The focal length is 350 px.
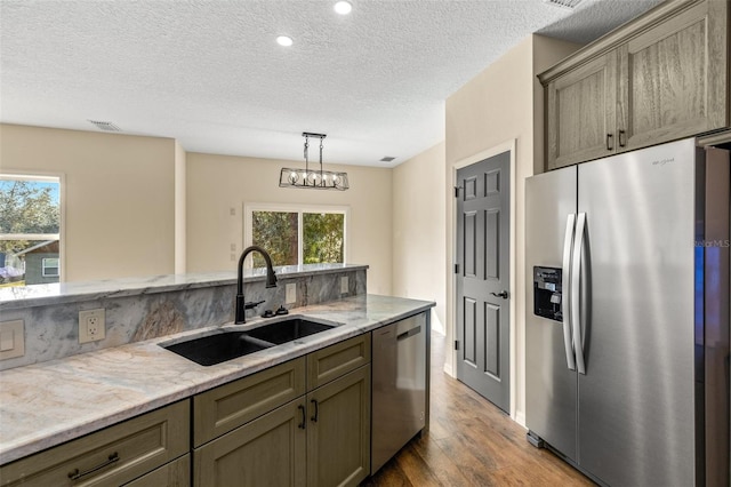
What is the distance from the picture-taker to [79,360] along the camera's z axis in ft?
4.32

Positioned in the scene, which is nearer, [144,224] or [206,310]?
[206,310]

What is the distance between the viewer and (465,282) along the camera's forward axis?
328 centimetres

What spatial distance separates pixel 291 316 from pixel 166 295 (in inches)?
26.6

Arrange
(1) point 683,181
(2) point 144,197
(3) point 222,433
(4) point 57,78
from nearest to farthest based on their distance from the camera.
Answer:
(3) point 222,433 < (1) point 683,181 < (4) point 57,78 < (2) point 144,197

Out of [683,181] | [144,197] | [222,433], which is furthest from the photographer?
[144,197]

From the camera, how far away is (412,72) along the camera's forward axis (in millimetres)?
3014

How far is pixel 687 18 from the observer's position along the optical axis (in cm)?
168

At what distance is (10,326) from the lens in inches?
47.9

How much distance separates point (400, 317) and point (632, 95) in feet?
5.81

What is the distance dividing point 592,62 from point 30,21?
356cm

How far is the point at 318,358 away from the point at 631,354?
151cm

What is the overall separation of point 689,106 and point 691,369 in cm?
120

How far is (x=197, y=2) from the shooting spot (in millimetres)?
2121

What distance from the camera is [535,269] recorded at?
229 centimetres

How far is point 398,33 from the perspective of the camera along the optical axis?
2.44m

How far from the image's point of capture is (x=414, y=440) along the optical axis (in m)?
2.38

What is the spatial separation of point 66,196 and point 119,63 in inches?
98.0

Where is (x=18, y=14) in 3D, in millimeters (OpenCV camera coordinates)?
(-2165, -1430, 2211)

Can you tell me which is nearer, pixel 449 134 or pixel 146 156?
pixel 449 134

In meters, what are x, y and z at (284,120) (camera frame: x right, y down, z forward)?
(-0.96, -1.46, 4.20)

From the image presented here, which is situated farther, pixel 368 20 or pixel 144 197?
pixel 144 197

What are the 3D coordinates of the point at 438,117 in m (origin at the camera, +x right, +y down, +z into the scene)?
(0.83, -1.45, 4.07)
